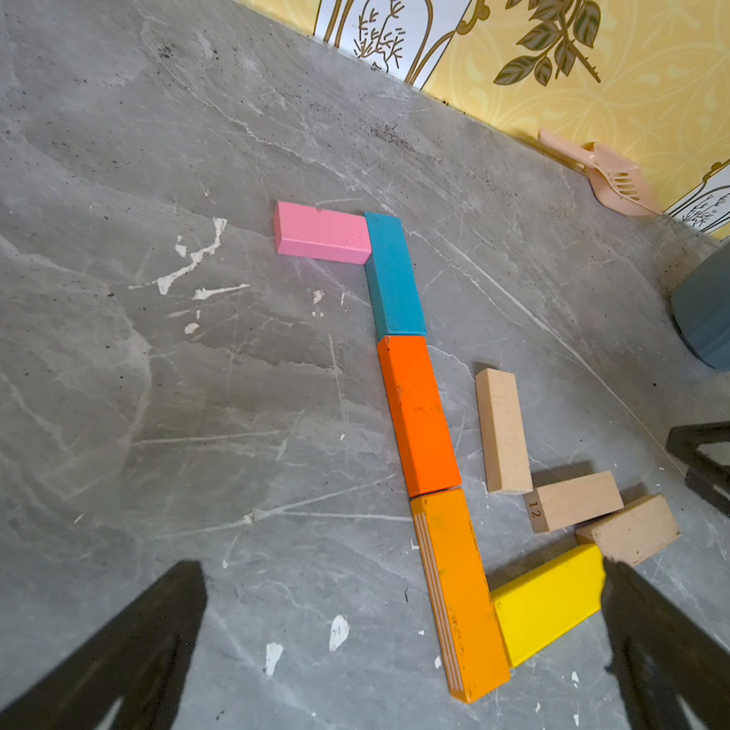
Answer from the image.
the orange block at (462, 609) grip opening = 3 cm
